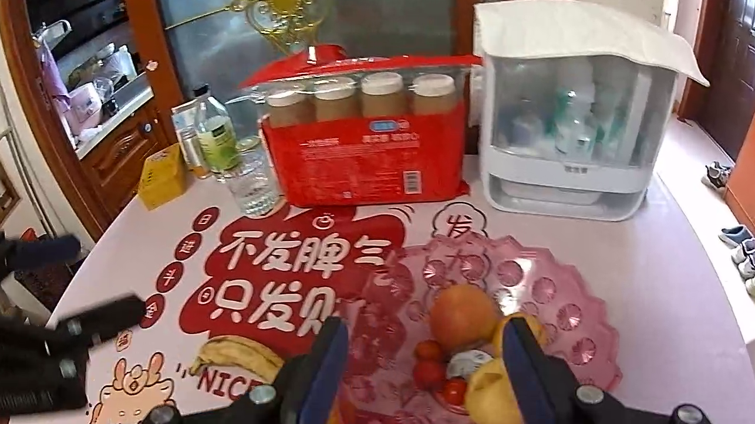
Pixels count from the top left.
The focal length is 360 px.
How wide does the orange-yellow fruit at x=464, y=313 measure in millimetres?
roughly 71mm

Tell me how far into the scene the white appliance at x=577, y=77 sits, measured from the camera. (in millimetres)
roughly 386mm

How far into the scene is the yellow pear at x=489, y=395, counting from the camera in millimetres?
roughly 279mm

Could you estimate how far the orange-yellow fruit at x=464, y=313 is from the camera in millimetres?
roughly 344mm

